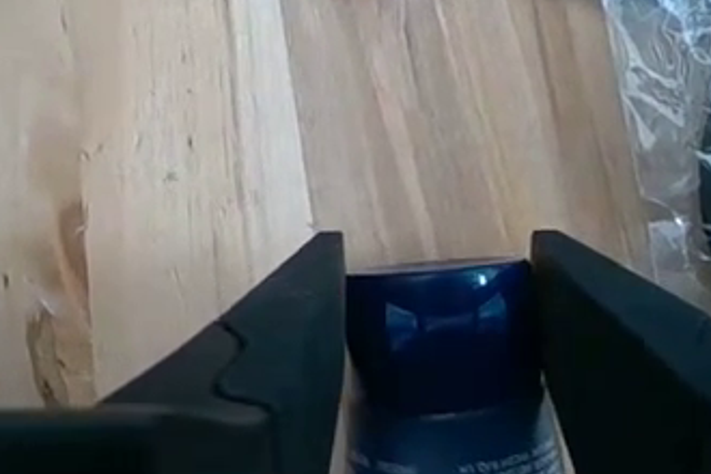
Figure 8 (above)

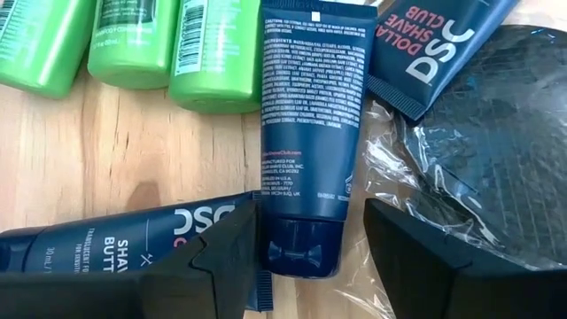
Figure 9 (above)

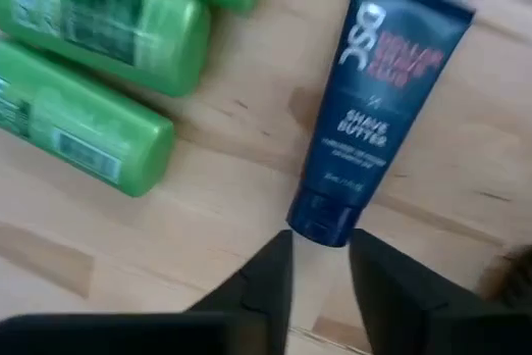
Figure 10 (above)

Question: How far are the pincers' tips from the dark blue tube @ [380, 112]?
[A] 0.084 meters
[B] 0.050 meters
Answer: [B]

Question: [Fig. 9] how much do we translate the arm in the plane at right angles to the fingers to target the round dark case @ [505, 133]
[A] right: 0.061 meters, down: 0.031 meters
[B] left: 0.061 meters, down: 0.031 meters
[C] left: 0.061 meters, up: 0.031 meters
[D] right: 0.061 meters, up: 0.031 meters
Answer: [D]

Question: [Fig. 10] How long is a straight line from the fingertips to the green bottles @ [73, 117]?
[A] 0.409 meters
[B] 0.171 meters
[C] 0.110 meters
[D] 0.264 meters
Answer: [C]

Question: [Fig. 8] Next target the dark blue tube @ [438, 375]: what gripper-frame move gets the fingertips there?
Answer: Left: 0.003 meters, down: 0.005 meters, back: 0.023 meters.

